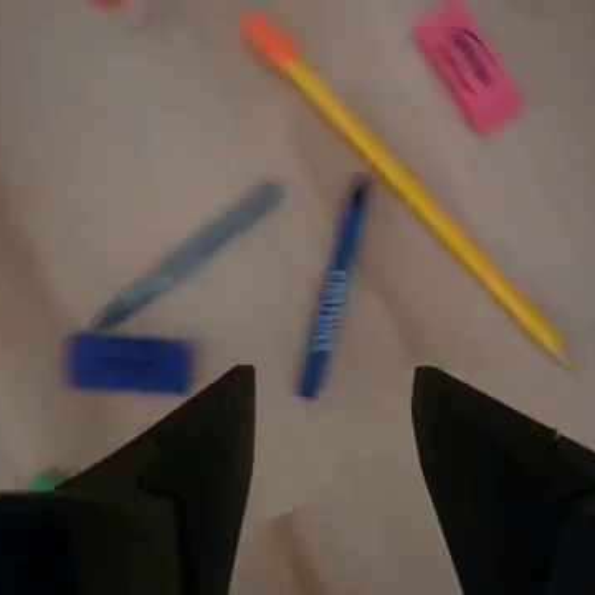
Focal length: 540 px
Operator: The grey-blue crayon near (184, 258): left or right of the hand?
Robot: Left, no doubt.
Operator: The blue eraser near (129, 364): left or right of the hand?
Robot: Left, no doubt.
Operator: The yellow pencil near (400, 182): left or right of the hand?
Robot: Right, no doubt.
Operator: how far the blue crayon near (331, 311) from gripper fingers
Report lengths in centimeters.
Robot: I estimate 9.6 cm.
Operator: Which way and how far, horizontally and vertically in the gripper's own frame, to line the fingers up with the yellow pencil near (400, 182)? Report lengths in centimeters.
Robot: It's 3.0 cm right and 2.9 cm up.
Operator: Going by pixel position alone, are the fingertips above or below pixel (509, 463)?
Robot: The fingertips appear above pixel (509, 463) in the camera image.
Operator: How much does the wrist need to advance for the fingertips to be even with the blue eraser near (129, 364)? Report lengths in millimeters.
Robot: 87 mm or so.
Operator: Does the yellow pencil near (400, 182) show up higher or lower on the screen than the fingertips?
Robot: The yellow pencil near (400, 182) is higher in the 2D image.
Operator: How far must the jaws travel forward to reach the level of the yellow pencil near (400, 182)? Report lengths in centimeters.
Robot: Approximately 11.1 cm.
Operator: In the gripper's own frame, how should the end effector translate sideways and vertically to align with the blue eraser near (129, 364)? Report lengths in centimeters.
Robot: Move the gripper 7.4 cm left and 3.7 cm down.
